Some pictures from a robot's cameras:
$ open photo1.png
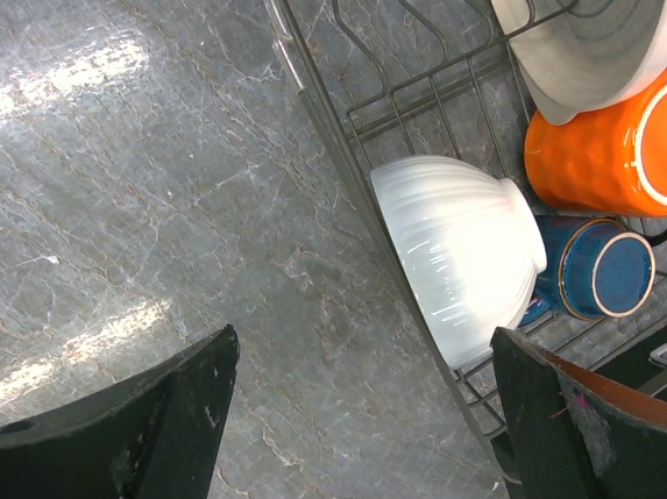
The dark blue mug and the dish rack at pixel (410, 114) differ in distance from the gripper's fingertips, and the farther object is the dish rack.
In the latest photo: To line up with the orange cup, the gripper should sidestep right.
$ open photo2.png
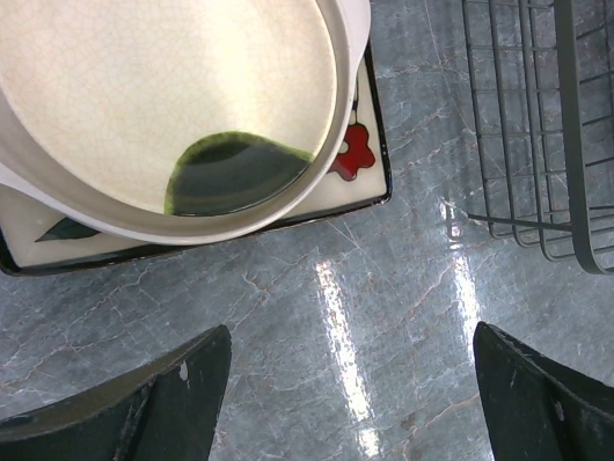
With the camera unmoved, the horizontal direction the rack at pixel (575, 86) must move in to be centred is left.
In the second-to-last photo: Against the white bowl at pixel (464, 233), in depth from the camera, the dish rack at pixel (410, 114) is farther.
